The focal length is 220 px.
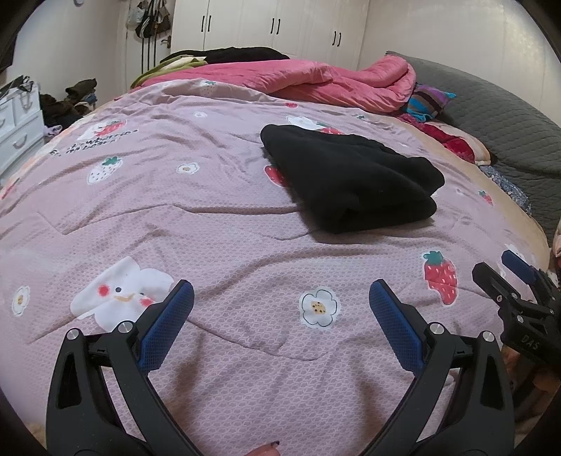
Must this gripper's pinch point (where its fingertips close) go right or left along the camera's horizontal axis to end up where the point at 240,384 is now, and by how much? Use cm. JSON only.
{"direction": "left", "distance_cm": 2.3}

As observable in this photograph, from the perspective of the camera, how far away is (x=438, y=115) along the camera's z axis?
1.021 meters

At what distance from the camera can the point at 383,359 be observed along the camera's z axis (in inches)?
4.62

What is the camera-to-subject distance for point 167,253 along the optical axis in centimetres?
16.7

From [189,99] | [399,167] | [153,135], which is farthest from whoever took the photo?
[189,99]

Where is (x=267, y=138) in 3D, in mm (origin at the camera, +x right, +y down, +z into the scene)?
(-21, -138, 333)

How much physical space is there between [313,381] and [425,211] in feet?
0.849

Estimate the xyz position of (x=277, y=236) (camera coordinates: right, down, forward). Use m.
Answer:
(-0.003, 0.013, 0.213)

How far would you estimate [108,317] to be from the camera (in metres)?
0.106

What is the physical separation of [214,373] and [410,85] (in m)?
1.751

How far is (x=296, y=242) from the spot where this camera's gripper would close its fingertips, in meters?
0.080

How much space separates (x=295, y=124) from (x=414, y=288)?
460mm

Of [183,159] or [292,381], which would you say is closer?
[292,381]

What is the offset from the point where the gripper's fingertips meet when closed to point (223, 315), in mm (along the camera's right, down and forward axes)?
(-38, 27, 2)

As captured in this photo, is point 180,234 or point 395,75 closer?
point 180,234

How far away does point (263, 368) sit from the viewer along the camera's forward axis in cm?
11.0

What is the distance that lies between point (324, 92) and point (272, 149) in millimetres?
811

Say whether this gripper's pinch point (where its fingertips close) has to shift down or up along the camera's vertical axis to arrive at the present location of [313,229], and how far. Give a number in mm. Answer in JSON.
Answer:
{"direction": "up", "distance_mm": 28}

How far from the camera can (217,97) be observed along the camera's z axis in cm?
59.4

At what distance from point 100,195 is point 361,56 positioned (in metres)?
3.197

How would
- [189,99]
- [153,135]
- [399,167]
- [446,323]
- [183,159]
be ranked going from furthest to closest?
1. [189,99]
2. [153,135]
3. [183,159]
4. [399,167]
5. [446,323]

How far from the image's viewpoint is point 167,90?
502 millimetres

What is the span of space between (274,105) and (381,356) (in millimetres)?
727

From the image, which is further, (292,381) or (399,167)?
(399,167)

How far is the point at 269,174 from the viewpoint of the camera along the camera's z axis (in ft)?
0.999

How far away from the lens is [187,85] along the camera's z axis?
20.68 inches

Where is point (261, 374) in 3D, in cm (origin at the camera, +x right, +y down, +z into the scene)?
(-1.1, 9.1, 10.7)
